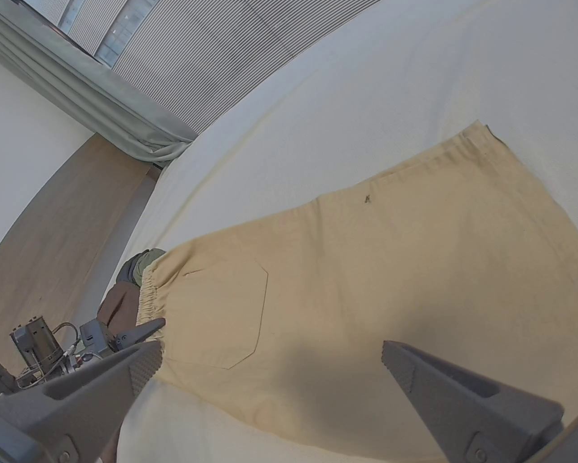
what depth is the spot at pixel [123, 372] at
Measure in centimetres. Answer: about 5.7 cm
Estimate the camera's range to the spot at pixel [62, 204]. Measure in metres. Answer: about 0.745 m
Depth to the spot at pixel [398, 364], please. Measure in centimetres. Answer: about 8.3 cm
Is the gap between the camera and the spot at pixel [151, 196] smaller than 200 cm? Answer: yes
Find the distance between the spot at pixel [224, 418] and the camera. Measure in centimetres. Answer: about 20.5 cm
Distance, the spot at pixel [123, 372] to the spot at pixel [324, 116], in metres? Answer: about 0.445 m
